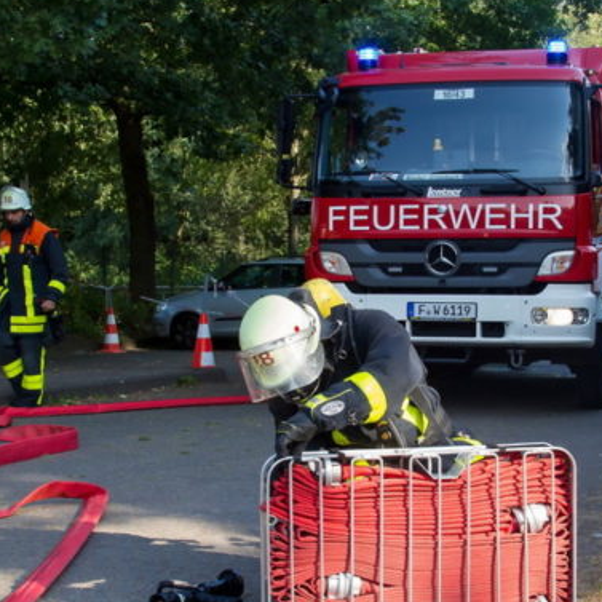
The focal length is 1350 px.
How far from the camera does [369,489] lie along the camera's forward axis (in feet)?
15.4

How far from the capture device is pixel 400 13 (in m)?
17.5

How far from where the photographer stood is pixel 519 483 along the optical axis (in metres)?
4.87

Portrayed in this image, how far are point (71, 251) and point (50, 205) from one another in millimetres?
7521

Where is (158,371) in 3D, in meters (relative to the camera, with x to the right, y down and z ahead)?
(-1.52, 0.75, 14.43)

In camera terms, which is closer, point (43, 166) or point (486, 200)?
point (486, 200)

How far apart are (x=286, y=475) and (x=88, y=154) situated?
18.0 meters

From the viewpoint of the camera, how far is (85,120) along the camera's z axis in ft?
70.0

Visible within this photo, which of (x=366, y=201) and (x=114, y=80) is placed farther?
(x=114, y=80)

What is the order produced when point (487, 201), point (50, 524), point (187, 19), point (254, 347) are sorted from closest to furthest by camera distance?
point (254, 347) → point (50, 524) → point (487, 201) → point (187, 19)

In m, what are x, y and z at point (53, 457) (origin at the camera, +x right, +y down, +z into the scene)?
(-1.63, 1.03, 8.89)

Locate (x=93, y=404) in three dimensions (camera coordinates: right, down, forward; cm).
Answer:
(-182, 91, 1182)

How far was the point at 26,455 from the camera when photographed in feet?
28.9

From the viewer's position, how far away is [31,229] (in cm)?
1111

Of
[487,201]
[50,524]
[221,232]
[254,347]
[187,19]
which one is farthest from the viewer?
[221,232]

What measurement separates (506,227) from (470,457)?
592 cm

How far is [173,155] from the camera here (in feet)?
92.5

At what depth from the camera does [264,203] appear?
108 feet

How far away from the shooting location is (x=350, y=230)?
10.9 meters

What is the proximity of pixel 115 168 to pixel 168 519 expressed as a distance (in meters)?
18.3

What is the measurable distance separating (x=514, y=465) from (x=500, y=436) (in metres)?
5.06

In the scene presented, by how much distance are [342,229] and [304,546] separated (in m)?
6.41

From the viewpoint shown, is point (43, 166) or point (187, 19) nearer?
point (187, 19)
